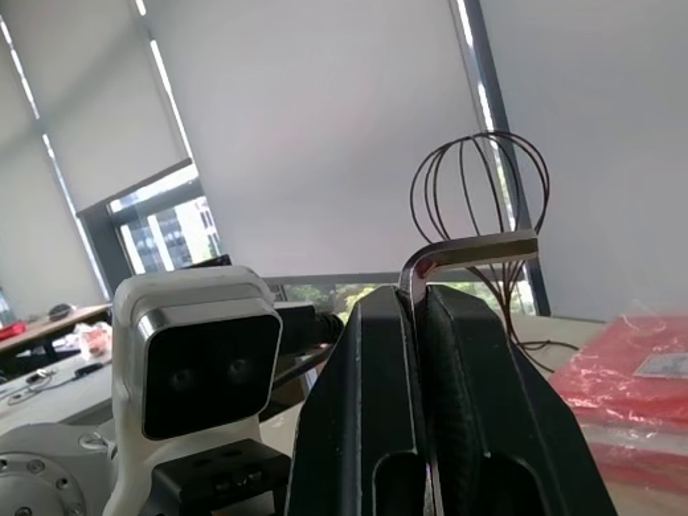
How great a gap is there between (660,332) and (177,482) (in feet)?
1.584

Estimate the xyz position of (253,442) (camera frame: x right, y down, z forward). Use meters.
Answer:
(-0.029, 0.060, 0.168)

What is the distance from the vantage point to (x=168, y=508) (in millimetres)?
141

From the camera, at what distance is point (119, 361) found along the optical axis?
0.502ft

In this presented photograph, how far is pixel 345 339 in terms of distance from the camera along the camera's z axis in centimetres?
7.6

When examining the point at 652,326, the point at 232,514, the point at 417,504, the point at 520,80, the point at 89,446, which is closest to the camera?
the point at 417,504

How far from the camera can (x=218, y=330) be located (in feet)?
0.487

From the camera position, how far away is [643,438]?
370 millimetres

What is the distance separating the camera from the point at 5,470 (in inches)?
7.79

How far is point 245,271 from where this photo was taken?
0.166 meters

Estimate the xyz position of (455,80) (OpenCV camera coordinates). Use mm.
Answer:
(207, -329, 981)

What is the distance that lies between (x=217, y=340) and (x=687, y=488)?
34.2cm

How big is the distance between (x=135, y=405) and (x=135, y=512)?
0.037 m

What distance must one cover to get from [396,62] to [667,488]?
93.7 cm

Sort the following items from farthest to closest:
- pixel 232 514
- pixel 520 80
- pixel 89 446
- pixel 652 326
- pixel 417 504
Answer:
pixel 520 80
pixel 652 326
pixel 89 446
pixel 232 514
pixel 417 504

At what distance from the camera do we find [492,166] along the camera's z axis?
0.890 m

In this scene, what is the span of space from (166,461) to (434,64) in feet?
3.219

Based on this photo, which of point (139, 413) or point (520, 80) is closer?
point (139, 413)

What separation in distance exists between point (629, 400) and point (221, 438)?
14.22 inches

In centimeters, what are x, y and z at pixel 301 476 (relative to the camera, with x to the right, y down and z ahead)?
(-0.5, 2.5, 5.8)

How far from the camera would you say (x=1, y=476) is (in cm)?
19.4

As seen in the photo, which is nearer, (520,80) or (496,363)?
(496,363)

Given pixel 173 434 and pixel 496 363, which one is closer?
pixel 496 363
